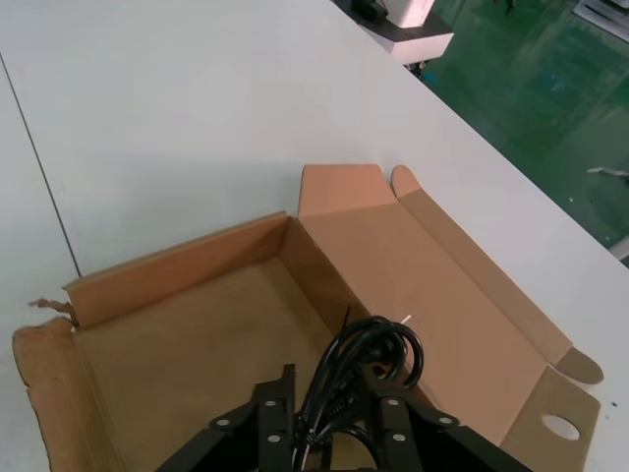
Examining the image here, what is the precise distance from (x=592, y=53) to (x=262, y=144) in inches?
161.36

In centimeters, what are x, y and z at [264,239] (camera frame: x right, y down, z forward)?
(-4.4, 0.1, 33.0)

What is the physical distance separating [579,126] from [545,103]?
27.1 centimetres

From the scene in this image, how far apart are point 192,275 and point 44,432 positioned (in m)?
0.133

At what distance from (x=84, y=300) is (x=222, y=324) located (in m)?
0.098

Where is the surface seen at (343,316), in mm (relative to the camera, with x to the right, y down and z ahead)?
(22, 63, 310)

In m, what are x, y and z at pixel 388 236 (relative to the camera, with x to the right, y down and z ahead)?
(0.072, -0.002, 0.385)

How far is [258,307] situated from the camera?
1.053 ft

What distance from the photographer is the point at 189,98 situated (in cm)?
46.7

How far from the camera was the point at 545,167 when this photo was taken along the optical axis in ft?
7.345

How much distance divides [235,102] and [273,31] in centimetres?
21.7

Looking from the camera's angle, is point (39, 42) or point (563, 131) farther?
point (563, 131)

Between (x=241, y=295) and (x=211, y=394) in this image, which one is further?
(x=241, y=295)

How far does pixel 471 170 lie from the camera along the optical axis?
53.4cm

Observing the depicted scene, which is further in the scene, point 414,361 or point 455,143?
point 455,143

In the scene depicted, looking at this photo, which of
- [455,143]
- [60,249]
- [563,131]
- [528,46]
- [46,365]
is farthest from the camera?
[528,46]

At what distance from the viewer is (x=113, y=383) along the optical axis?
256mm

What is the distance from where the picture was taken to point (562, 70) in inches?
118.46

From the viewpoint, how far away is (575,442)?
11.04 inches

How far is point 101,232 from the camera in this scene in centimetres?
32.9

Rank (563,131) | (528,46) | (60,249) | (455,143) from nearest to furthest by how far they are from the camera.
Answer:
1. (60,249)
2. (455,143)
3. (563,131)
4. (528,46)

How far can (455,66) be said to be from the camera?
2744 millimetres

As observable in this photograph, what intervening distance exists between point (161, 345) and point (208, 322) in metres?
0.038
